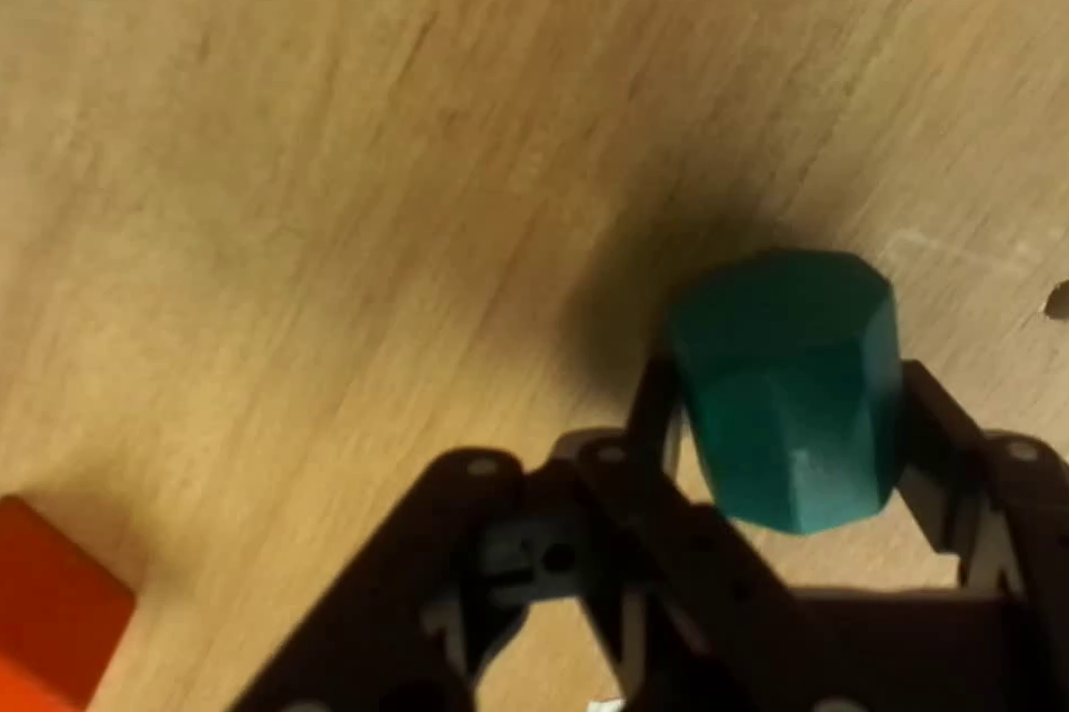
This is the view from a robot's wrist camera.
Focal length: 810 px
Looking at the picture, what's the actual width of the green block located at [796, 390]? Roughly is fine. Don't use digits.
four centimetres
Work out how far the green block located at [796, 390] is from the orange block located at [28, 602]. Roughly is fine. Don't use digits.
fourteen centimetres
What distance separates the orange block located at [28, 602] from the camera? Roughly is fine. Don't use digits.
fourteen centimetres
